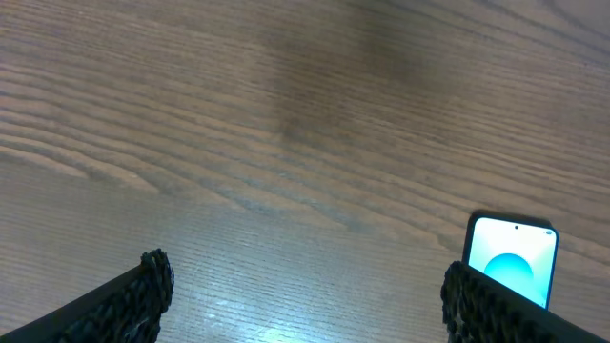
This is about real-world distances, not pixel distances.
| pixel (334, 177) to pixel (40, 190) straight line | 249 millimeters |
| depth to pixel (436, 186) | 271 millimeters |
| straight-line distance pixel (18, 177) to pixel (545, 224) | 458 millimeters |
| pixel (40, 190) observed depth | 258 millimeters |
| straight-line distance pixel (394, 235) to pixel (436, 186) | 57 millimeters |
